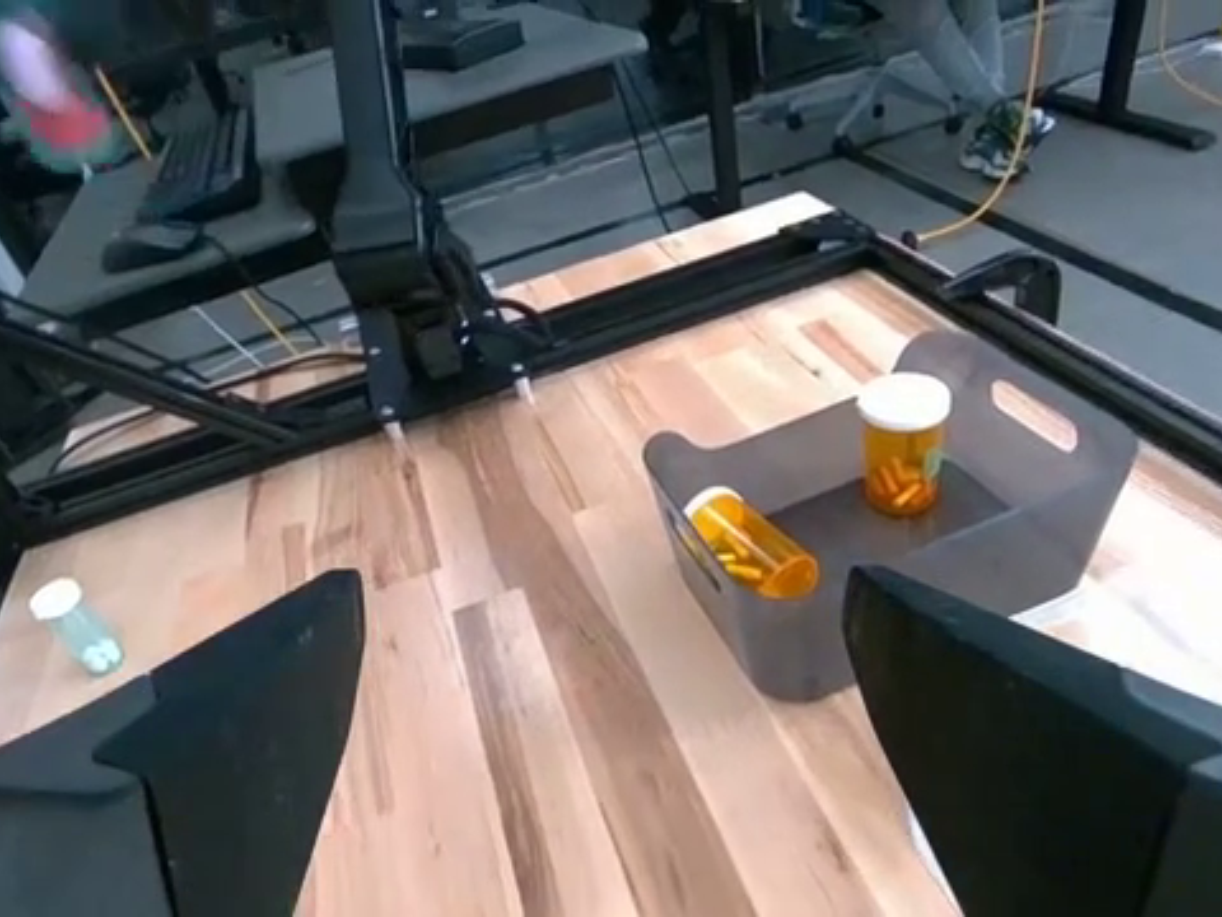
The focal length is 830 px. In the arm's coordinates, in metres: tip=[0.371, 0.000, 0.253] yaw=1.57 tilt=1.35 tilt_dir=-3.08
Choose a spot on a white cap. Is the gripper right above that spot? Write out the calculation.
White cap: pixel (907, 396)
Where the gripper would land: below the picture
Error right in the picture ≈ 0.149 m
Error up in the picture ≈ 0.303 m
Picture right, in the arm's axes = (cos(yaw), sin(yaw)) = (cos(1.57), sin(1.57)) = (0.001, 1.000)
Picture up, in the arm's axes = (-sin(yaw), cos(yaw)) = (-1.000, 0.001)
Move = error right × picture right + error up × picture up = 0.149 × (0.001, 1.000) + 0.303 × (-1.000, 0.001) = (-0.303, 0.149) m
Goal = tip + move = (0.371, 0.000) + (-0.303, 0.149) = (0.068, 0.149) m
Length of the move = √((-0.303)² + 0.149²) = 0.338 m
Lined up (within 0.02 m)? 0.338 ≥ 0.02, so no
